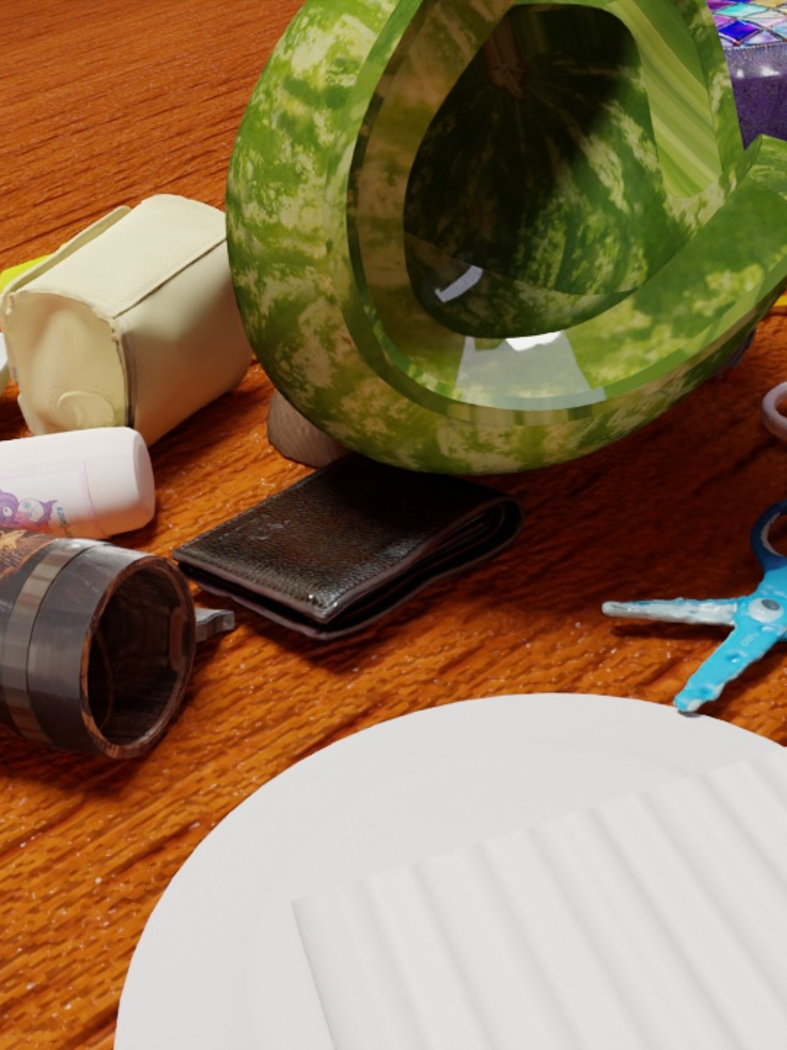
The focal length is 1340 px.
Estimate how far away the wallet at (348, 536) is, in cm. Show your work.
Opposite edges: (175, 558), (520, 507)
Physical size ≈ 14.7 cm
Apparent size = √((520 − 175)² + (558 − 507)²) = 349 px
Distance from the camera = focal length × physical size ÷ apparent size = 1340 × 14.7 ÷ 349 = 56.4 cm
